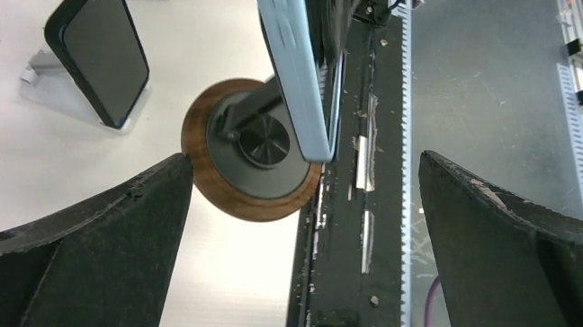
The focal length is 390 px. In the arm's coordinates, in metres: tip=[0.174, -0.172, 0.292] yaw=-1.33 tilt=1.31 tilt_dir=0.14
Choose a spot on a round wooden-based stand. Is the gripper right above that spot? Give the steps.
Round wooden-based stand: at (256, 179)
Where the gripper would land: (257, 198)
Offset right in the image ≈ -0.001 m
Offset up in the image ≈ 0.011 m
Image right, in the arm's axes = (cos(yaw), sin(yaw)) = (cos(-1.33), sin(-1.33)) = (0.238, -0.971)
Image up, in the arm's axes = (-sin(yaw), cos(yaw)) = (0.971, 0.238)
Move = offset right * image right + offset up * image up = -0.001 * (0.238, -0.971) + 0.011 * (0.971, 0.238) = (0.010, 0.004) m
Goal = tip + move = (0.174, -0.172) + (0.010, 0.004) = (0.184, -0.168) m
Length of the move = sqrt(0.010^2 + 0.004^2) = 0.011 m
Lined up (within 0.02 m)? 0.011 < 0.02, so yes
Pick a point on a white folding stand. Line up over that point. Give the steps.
White folding stand: at (49, 89)
Where the gripper would land: (257, 198)
Offset right in the image ≈ -0.172 m
Offset up in the image ≈ 0.134 m
Image right, in the arm's axes = (cos(yaw), sin(yaw)) = (cos(-1.33), sin(-1.33)) = (0.238, -0.971)
Image up, in the arm's axes = (-sin(yaw), cos(yaw)) = (0.971, 0.238)
Move = offset right * image right + offset up * image up = -0.172 * (0.238, -0.971) + 0.134 * (0.971, 0.238) = (0.089, 0.199) m
Goal = tip + move = (0.174, -0.172) + (0.089, 0.199) = (0.263, 0.027) m
Length of the move = sqrt(0.089^2 + 0.199^2) = 0.218 m
Lined up already (within 0.02 m)? 0.218 >= 0.02, so no
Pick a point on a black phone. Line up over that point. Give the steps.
Black phone: at (89, 30)
Where the gripper would land: (257, 198)
Offset right in the image ≈ -0.118 m
Offset up in the image ≈ 0.128 m
Image right, in the arm's axes = (cos(yaw), sin(yaw)) = (cos(-1.33), sin(-1.33)) = (0.238, -0.971)
Image up, in the arm's axes = (-sin(yaw), cos(yaw)) = (0.971, 0.238)
Move = offset right * image right + offset up * image up = -0.118 * (0.238, -0.971) + 0.128 * (0.971, 0.238) = (0.096, 0.145) m
Goal = tip + move = (0.174, -0.172) + (0.096, 0.145) = (0.270, -0.027) m
Length of the move = sqrt(0.096^2 + 0.145^2) = 0.174 m
Lined up already (within 0.02 m)? 0.174 >= 0.02, so no
